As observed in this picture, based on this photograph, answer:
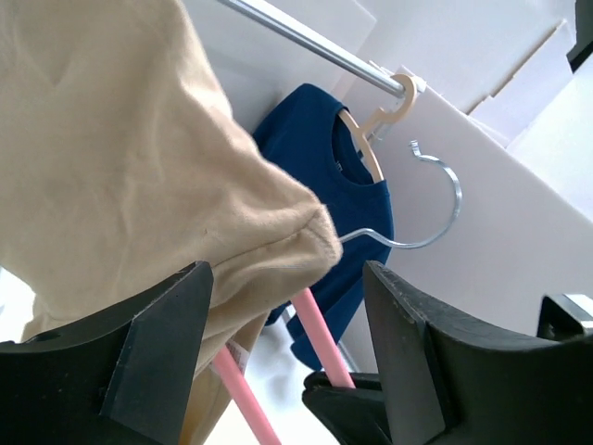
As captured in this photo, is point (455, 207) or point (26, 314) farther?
point (455, 207)

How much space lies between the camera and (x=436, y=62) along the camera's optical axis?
3.396ft

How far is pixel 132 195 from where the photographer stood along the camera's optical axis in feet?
0.611

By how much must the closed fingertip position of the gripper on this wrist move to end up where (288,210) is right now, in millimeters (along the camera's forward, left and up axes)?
(9, -1, 24)

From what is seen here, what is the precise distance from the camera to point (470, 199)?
0.690 m

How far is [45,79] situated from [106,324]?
16.1cm

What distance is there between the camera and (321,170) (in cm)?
66.6

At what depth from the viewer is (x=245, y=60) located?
0.685 meters

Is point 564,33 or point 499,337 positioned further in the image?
point 564,33

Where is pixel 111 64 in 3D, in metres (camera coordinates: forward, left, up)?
(0.171, 0.089, 0.078)

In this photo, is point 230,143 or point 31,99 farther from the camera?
point 31,99

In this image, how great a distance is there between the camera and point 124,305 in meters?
0.095

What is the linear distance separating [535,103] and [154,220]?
1.888 m

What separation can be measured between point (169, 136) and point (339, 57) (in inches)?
13.15

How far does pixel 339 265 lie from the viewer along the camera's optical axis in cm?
60.2

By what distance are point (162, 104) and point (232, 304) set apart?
3.91 inches

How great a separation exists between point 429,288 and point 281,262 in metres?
0.666

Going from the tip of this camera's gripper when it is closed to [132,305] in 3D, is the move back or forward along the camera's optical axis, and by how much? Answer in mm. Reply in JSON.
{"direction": "back", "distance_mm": 55}

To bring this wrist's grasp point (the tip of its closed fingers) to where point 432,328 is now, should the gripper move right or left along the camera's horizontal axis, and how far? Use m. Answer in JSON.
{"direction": "right", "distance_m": 0.034}

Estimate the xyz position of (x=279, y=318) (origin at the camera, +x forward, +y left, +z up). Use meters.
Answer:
(0.778, 0.043, -0.195)

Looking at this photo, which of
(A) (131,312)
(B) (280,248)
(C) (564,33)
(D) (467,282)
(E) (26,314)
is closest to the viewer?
(A) (131,312)

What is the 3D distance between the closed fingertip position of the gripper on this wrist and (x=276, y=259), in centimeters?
0.7

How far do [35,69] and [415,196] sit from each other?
69.4 cm

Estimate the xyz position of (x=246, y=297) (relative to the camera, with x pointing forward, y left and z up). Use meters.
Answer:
(0.165, 0.024, -0.031)

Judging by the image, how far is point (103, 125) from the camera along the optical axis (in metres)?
0.183

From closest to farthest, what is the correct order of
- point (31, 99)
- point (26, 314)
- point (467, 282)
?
point (31, 99) → point (26, 314) → point (467, 282)

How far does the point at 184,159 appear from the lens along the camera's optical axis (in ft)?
0.568
